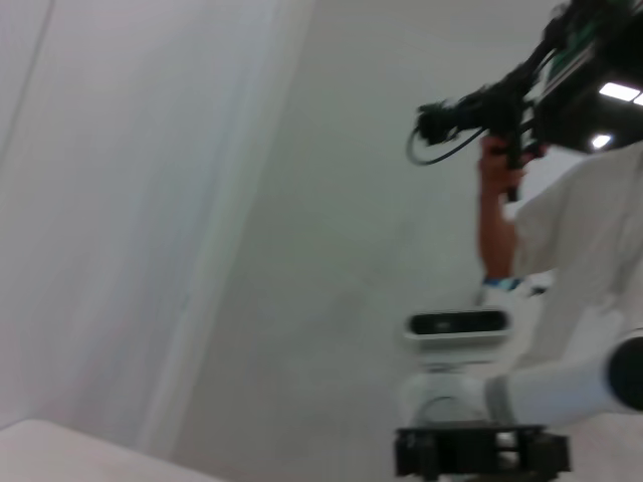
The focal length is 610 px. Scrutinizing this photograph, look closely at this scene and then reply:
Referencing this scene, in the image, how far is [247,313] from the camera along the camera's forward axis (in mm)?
1772

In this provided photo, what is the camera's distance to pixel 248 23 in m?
1.20

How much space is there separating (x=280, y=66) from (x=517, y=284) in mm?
908

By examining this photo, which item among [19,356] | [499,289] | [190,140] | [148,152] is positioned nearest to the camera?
[19,356]

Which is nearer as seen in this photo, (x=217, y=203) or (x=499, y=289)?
(x=217, y=203)

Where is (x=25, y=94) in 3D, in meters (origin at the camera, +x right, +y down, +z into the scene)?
(-0.278, -0.143, 0.593)

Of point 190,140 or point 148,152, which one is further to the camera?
point 190,140

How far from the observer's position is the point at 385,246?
176.2cm

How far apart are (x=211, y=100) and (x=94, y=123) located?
0.41 metres

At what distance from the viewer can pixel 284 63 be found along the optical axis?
160.0 cm

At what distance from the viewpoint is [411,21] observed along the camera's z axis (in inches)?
69.88

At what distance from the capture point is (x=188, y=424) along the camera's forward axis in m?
1.77

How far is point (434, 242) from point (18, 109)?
1.33 meters

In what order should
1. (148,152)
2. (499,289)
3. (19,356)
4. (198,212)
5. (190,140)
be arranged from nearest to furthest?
(19,356) < (148,152) < (190,140) < (198,212) < (499,289)

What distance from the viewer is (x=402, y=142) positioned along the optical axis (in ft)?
5.80

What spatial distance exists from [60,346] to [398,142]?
1.18 m

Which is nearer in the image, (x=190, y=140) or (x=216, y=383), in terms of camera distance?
(x=190, y=140)

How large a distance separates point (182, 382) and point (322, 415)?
16.45 inches

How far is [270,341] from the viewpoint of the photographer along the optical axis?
176.7 cm

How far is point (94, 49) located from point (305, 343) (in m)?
1.21

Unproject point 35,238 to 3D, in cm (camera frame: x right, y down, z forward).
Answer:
(-31.2, -0.6, 68.8)

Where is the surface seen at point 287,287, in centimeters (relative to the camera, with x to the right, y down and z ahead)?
(-8.0, 12.7, 177.0)

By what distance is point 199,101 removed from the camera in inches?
41.78
